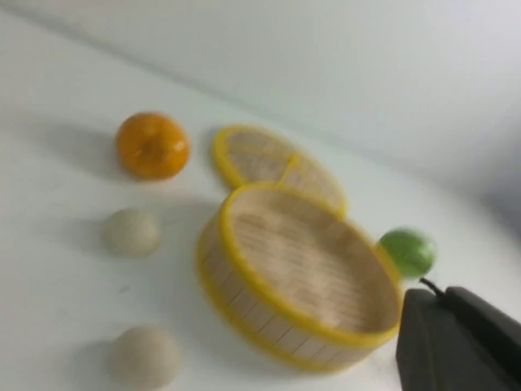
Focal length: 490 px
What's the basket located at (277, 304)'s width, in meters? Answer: Looks like 0.191 m.
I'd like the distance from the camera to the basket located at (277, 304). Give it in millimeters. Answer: That's 405 mm.
